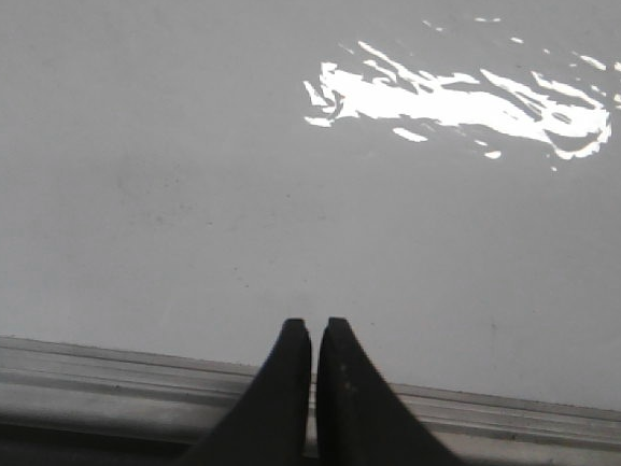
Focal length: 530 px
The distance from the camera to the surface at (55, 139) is 16.7 centimetres.
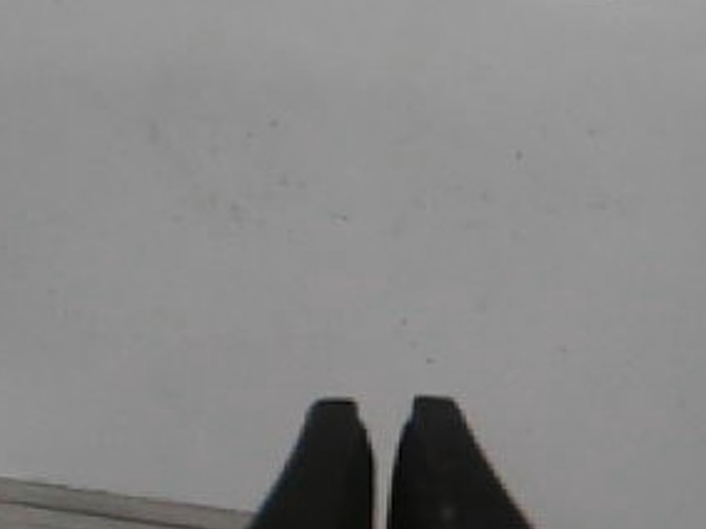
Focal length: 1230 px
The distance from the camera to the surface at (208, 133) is 17.4 centimetres.
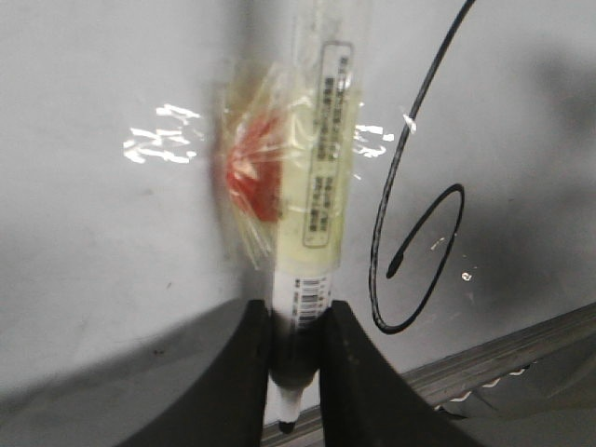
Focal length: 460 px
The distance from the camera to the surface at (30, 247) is 9.9 centimetres.
